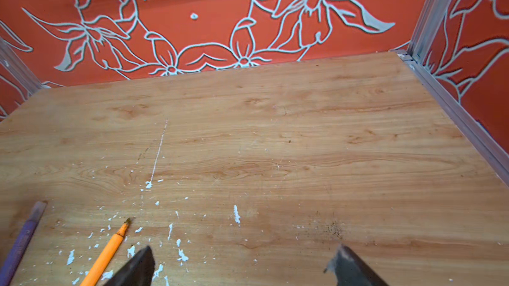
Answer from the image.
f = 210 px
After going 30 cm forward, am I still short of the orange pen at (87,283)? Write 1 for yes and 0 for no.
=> 0
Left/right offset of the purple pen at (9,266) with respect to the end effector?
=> left 34.2 cm
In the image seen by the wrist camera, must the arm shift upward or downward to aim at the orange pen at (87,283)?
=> down
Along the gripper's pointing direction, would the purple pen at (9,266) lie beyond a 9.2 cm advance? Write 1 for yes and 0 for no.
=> 1
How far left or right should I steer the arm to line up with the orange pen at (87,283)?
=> left 20.3 cm
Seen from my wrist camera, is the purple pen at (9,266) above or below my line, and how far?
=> down 21.4 cm
